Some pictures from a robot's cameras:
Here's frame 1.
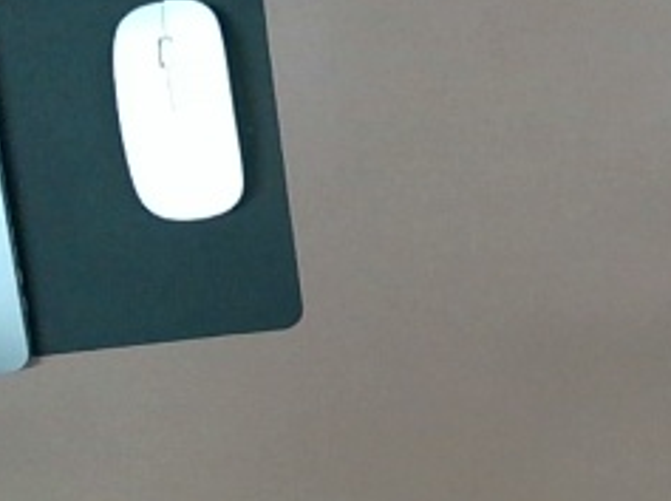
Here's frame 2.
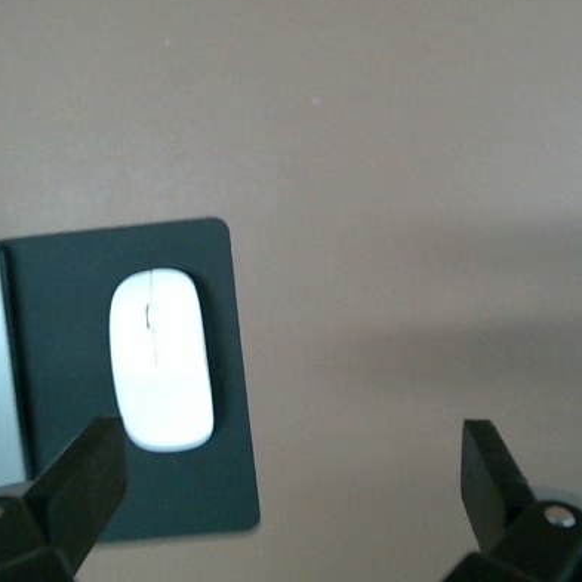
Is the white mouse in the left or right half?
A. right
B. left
B
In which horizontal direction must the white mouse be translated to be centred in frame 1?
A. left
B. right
B
